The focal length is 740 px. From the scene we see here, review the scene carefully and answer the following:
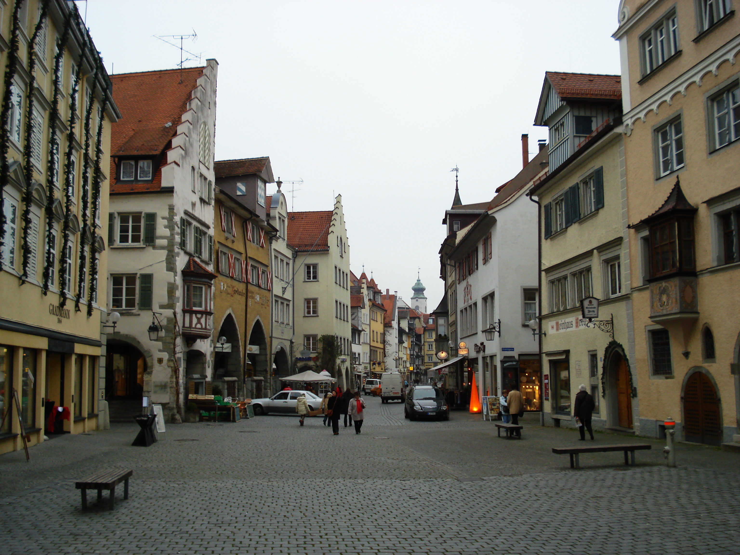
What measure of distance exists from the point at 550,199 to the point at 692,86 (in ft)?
33.7

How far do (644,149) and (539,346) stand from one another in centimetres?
1074

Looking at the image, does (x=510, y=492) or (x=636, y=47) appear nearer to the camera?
(x=510, y=492)

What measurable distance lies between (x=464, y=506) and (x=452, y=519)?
1000mm

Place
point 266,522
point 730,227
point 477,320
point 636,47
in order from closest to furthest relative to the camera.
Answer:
point 266,522, point 730,227, point 636,47, point 477,320

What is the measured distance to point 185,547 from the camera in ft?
25.2

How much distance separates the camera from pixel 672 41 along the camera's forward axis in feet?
60.6

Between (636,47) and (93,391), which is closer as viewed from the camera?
(636,47)

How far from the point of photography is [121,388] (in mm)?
36188

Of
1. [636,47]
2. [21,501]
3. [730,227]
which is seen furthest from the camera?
[636,47]

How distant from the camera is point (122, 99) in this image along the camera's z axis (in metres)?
37.4

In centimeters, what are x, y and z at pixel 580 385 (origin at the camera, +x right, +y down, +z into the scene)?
(705, 361, 2480)

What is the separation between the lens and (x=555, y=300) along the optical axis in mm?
27391

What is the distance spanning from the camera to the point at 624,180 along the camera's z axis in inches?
817

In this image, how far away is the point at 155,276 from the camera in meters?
31.8

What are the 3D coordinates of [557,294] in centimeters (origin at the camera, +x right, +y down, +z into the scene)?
(693, 64, 2727)

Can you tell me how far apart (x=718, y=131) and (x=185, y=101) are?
26511mm

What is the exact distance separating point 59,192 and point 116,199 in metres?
11.1

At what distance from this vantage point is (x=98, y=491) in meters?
10.5

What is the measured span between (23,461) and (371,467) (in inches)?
293

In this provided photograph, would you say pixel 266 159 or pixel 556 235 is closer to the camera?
pixel 556 235

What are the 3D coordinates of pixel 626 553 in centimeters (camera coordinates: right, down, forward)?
(253, 273, 730)

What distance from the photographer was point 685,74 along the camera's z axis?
57.6 feet
